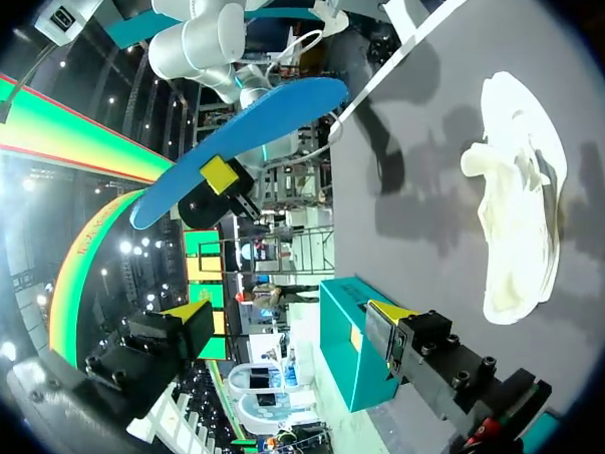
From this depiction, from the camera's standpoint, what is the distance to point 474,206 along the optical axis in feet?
0.84

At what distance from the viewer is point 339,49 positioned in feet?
6.97

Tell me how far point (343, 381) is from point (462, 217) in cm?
58.7

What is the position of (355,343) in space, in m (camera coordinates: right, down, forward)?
(0.209, 0.453, 0.722)

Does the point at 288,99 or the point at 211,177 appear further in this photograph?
the point at 211,177

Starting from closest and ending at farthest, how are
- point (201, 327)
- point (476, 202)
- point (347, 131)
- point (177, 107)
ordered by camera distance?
1. point (201, 327)
2. point (476, 202)
3. point (347, 131)
4. point (177, 107)

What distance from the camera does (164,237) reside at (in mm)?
5169

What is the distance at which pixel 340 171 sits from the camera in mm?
870

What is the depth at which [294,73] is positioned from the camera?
2.25 metres

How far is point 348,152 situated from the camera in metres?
0.76

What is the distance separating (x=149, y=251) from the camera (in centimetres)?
455.1

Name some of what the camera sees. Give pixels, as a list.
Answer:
- shoe (522,193)
- insole (241,149)

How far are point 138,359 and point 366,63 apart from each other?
2.43 m

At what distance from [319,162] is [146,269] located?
501.7 centimetres

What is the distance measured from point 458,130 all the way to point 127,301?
5832mm

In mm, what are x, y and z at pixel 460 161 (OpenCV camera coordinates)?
(266, -110, 274)

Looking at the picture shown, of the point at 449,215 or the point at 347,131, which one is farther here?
the point at 347,131

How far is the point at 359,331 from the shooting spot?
39.5cm
